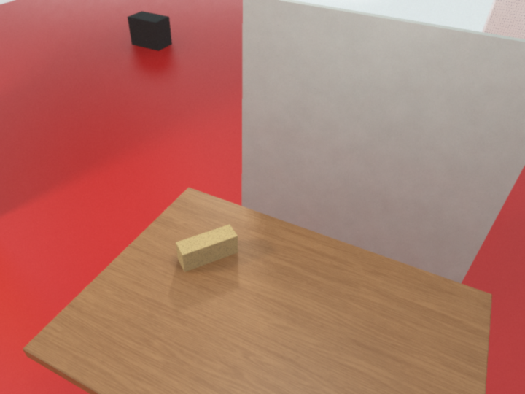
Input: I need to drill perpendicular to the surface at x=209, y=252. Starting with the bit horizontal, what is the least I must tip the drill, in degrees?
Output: approx. 0 degrees
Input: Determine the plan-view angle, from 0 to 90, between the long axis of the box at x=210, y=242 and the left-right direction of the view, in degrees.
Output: approx. 28 degrees
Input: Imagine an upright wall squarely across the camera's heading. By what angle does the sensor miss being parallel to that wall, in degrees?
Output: approx. 40 degrees
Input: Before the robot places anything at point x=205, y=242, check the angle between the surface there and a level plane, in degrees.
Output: approx. 1 degree
